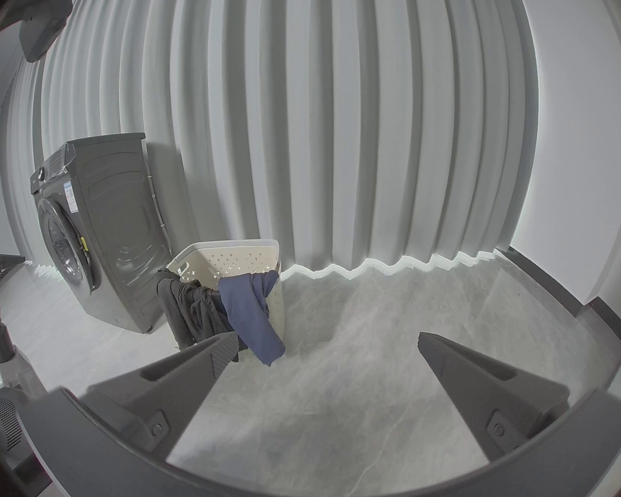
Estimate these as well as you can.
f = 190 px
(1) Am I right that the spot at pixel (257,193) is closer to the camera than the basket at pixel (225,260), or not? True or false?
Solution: false
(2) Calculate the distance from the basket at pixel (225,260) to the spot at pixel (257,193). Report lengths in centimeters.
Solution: around 38 centimeters
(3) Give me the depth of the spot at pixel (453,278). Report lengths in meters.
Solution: around 0.96 meters
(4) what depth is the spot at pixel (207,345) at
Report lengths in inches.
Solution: around 3 inches
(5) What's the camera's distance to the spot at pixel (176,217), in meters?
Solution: around 0.97 meters
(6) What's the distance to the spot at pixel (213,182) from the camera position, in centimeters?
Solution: around 94 centimeters
